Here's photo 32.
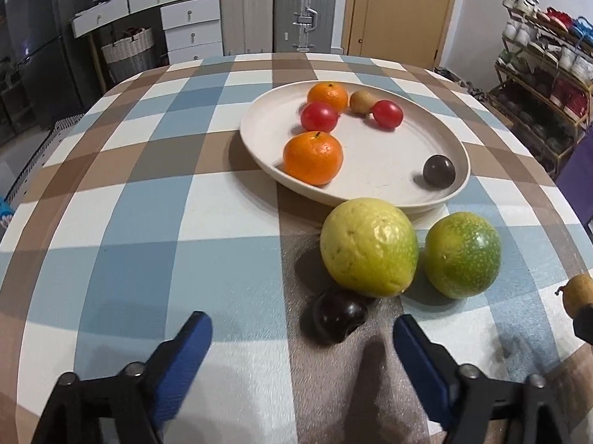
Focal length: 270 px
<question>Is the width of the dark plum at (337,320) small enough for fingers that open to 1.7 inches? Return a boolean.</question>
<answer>true</answer>
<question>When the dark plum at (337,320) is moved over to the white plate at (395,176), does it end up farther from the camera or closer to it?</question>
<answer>farther</answer>
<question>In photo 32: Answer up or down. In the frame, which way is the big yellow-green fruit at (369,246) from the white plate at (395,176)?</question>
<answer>down</answer>
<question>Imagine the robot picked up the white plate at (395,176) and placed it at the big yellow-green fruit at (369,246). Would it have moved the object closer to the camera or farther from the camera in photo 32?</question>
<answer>closer</answer>
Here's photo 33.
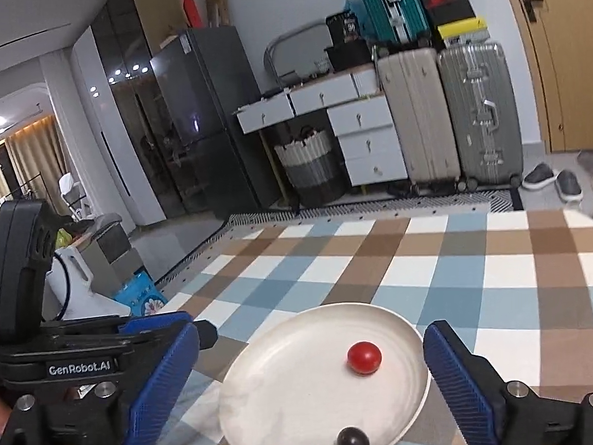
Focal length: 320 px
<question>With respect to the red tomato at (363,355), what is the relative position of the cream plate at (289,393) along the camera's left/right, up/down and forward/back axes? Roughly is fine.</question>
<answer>left by 3 inches, down by 2 inches and forward by 1 inch</answer>
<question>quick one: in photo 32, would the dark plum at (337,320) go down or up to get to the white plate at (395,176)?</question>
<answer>up</answer>
